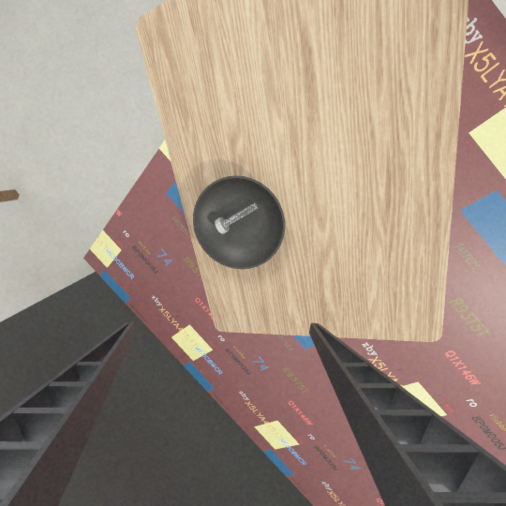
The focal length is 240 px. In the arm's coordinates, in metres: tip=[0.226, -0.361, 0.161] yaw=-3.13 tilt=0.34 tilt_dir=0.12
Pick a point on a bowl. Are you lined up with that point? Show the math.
Bowl: pixel (246, 231)
Spot straight below the gripper: (283, 212)
Error right in the image ~ -0.052 m
Error up in the image ~ -0.038 m
Image right, in the arm's axes = (cos(yaw), sin(yaw)) = (cos(-3.13), sin(-3.13)) = (-1.000, -0.012)
Image up, in the arm's axes = (-sin(yaw), cos(yaw)) = (0.012, -1.000)
Move = error right * image right + error up * image up = -0.052 * (-1.000, -0.012) + (-0.038) * (0.012, -1.000) = (0.052, 0.039) m
Goal = tip + move = (0.226, -0.361) + (0.052, 0.039) = (0.278, -0.322) m
Length of the move = sqrt(0.052**2 + 0.039**2) = 0.065 m
Lined up (within 0.02 m)? 0.065 >= 0.02, so no
